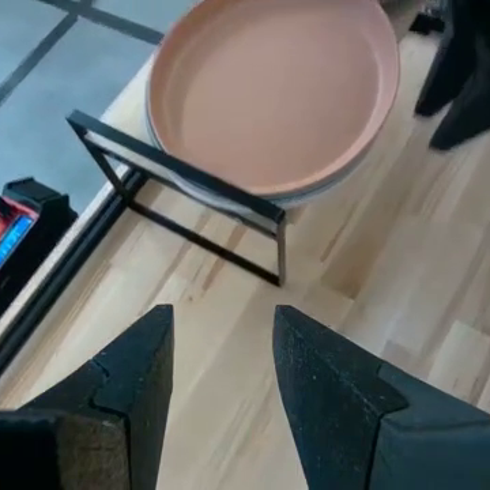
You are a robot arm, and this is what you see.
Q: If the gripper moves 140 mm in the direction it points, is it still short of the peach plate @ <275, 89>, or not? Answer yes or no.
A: yes
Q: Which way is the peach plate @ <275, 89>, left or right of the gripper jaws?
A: right
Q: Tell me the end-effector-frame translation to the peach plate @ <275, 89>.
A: right: 57 mm, up: 56 mm and forward: 278 mm
